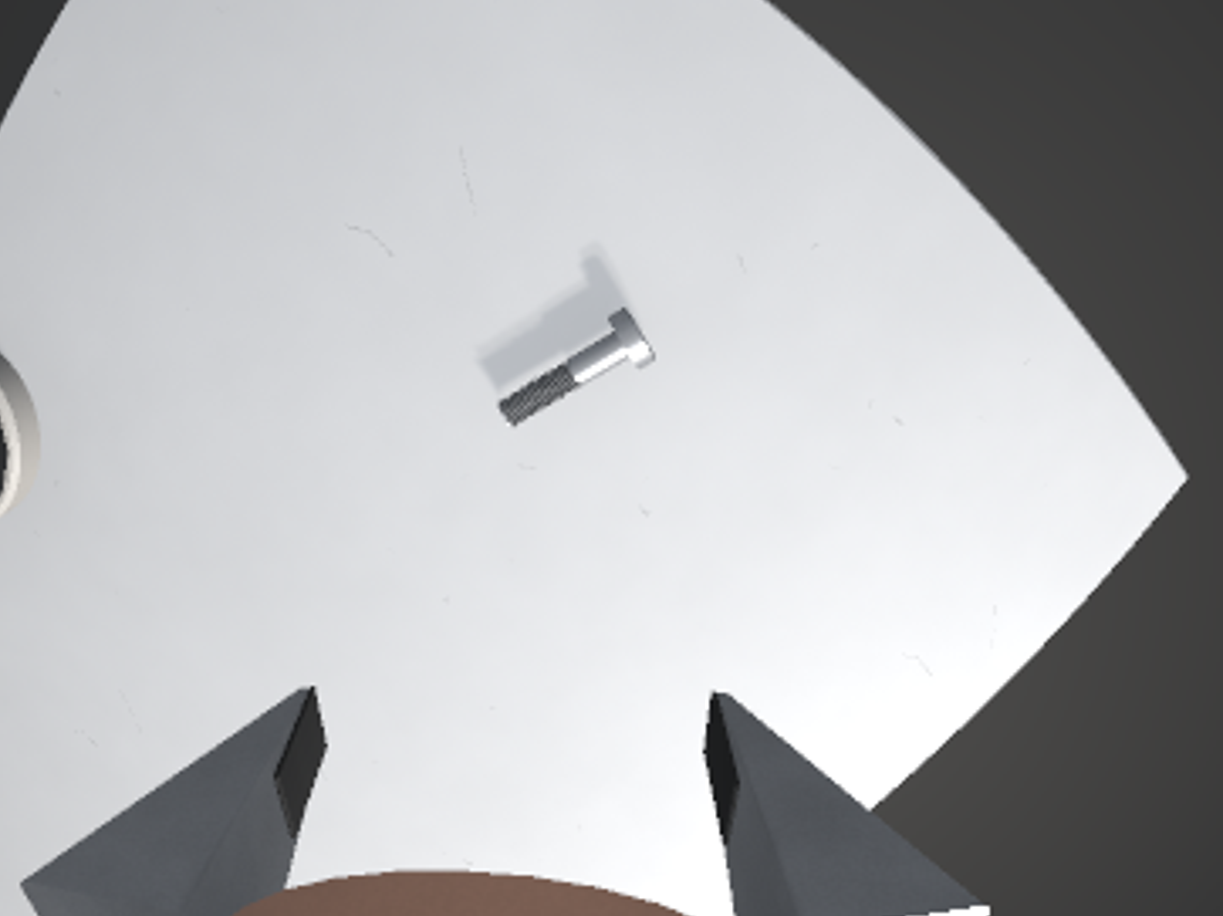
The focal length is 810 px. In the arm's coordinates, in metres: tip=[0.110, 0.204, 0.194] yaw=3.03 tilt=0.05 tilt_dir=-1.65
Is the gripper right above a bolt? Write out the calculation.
Bolt: pixel (582, 370)
Where the gripper would land: (536, 458)
Error right in the picture: about 0.018 m
Error up in the picture: about 0.039 m
Picture right, in the arm's axes = (cos(yaw), sin(yaw)) = (cos(3.03), sin(3.03)) = (-0.994, 0.111)
Picture up, in the arm's axes = (-sin(yaw), cos(yaw)) = (-0.111, -0.994)
Move = error right * picture right + error up * picture up = 0.018 * (-0.994, 0.111) + 0.039 * (-0.111, -0.994) = (-0.022, -0.037) m
Target = tip + move = (0.110, 0.204) + (-0.022, -0.037) = (0.088, 0.167) m
Length of the move = sqrt((-0.022)^2 + (-0.037)^2) = 0.043 m
Lined up (within 0.02 m)? 0.043 >= 0.02, so no
